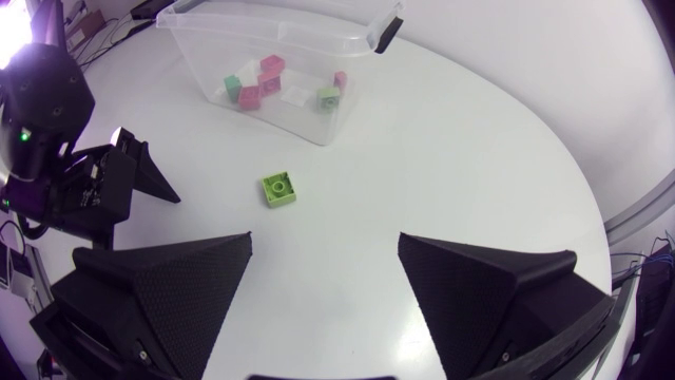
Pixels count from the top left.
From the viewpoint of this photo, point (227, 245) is eight centimetres away.
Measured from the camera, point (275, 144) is thirty-two centimetres away.
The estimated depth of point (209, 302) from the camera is six centimetres.
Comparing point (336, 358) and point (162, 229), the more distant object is point (162, 229).
